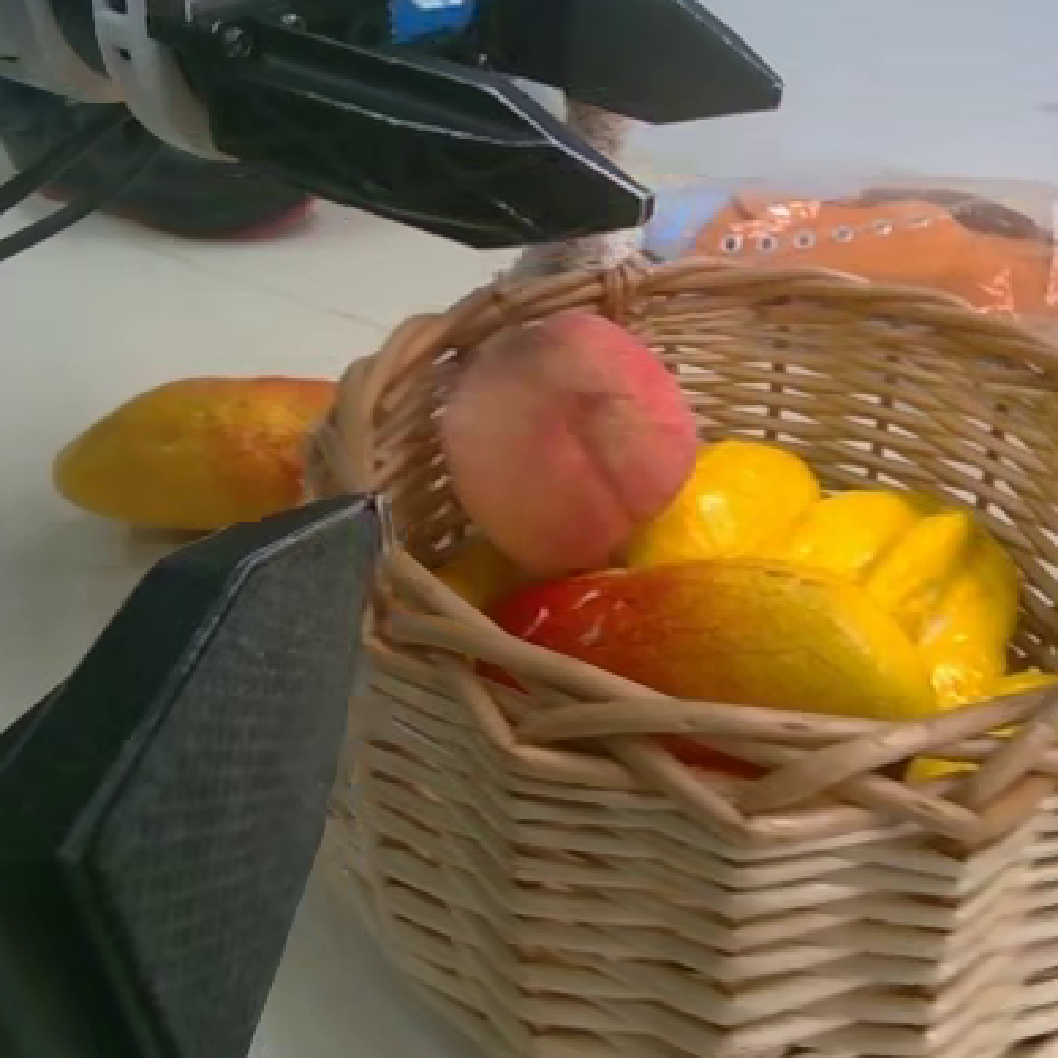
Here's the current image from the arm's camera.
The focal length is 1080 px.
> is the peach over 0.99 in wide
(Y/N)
Y
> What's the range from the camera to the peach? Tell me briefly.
Looking through the camera, the peach is about 10.1 in away.
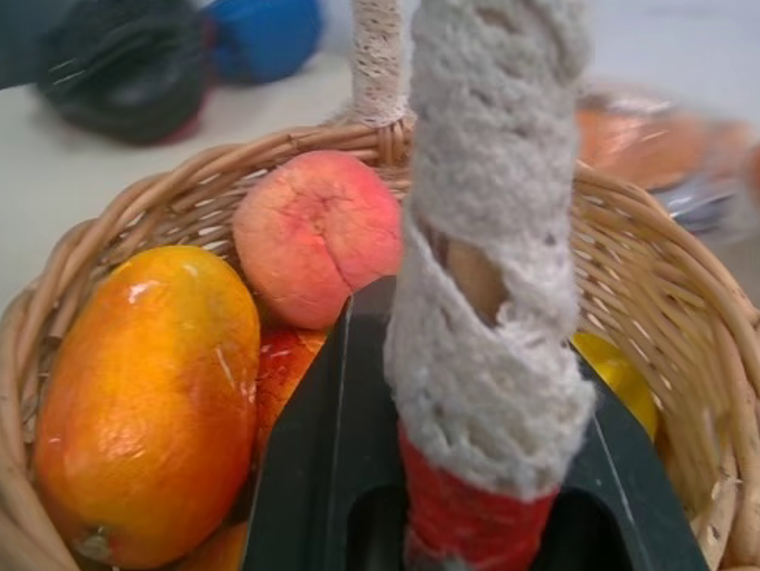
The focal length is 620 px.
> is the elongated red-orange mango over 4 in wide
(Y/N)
N
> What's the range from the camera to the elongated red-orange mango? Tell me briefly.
Looking through the camera, the elongated red-orange mango is about 6.0 in away.
